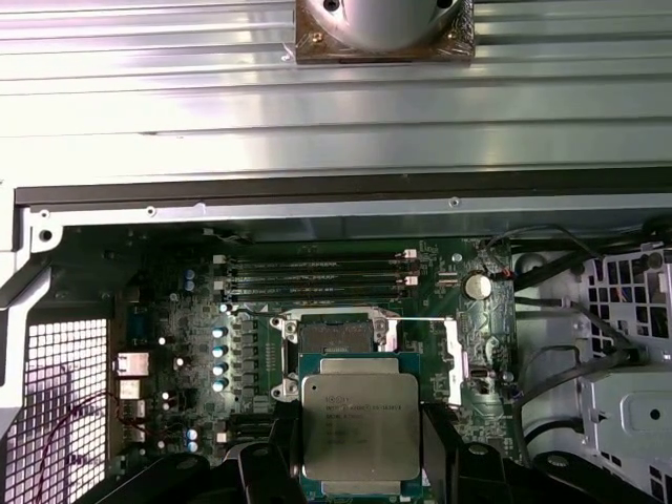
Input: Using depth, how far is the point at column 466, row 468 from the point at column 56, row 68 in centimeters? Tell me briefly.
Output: Best guess: 45.8 centimeters.
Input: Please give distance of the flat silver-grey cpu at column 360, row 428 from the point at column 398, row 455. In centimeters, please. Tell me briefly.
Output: Best guess: 1.7 centimeters.
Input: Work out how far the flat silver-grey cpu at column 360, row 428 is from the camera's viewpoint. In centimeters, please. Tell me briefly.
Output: I'd estimate 15.1 centimeters.
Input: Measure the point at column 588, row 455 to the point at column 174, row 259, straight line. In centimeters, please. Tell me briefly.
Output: Looks like 36.8 centimeters.
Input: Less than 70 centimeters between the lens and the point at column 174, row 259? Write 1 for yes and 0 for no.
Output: 1
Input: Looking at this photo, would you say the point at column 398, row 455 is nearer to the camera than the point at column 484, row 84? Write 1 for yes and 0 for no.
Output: 1
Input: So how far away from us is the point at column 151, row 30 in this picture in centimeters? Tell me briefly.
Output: Maybe 37.7 centimeters.
